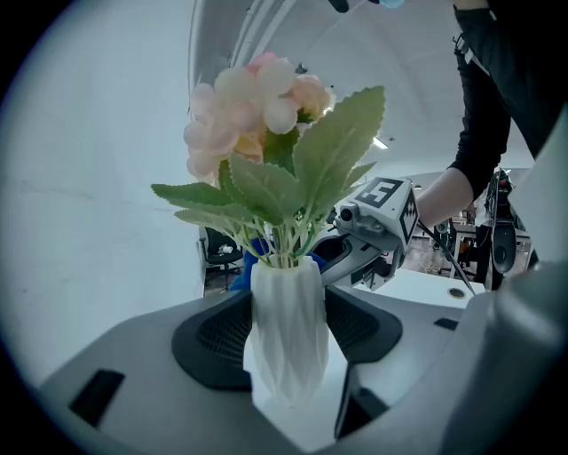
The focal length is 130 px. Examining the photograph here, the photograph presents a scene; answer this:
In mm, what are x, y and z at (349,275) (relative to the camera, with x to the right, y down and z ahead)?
(68, 54, 130)

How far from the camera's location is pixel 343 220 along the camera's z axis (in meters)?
0.181

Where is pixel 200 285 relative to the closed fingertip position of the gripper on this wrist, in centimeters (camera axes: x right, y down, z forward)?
(-103.7, 67.3, 127.0)

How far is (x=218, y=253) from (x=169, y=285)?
1.461 m

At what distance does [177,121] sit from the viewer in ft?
2.275

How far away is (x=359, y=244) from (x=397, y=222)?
0.167 feet

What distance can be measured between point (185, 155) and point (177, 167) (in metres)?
0.410

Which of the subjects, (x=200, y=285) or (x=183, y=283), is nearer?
(x=183, y=283)

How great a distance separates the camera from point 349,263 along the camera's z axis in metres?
0.138

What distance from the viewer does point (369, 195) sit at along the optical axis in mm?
160

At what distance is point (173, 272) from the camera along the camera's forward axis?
0.653 meters

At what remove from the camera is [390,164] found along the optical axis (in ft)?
13.660

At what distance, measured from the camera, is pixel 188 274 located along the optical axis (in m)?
1.005

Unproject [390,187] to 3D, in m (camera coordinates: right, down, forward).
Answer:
(0.132, -0.048, 0.140)

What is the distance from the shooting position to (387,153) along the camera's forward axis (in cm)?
401.2

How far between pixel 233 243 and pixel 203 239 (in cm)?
58.4

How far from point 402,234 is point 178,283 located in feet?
3.545

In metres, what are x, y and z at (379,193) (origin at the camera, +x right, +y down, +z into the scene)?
(0.121, -0.042, 0.150)

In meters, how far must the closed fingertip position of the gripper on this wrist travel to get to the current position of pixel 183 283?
1.083

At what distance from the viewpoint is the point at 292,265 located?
12.0 centimetres

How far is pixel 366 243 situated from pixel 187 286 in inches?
49.45
